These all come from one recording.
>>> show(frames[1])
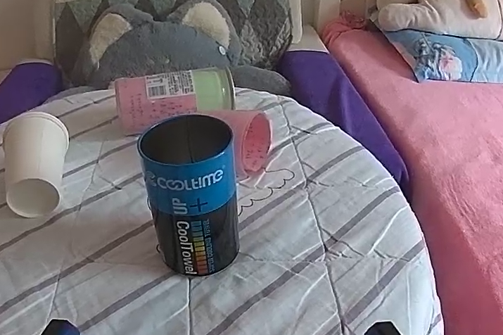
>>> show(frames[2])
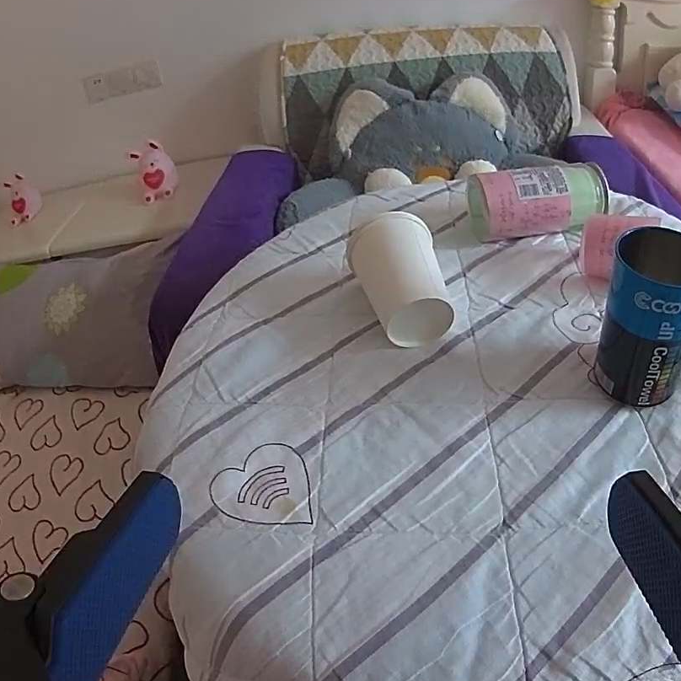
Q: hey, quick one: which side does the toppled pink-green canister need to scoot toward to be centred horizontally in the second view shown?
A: left
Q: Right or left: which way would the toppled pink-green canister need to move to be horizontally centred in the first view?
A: right
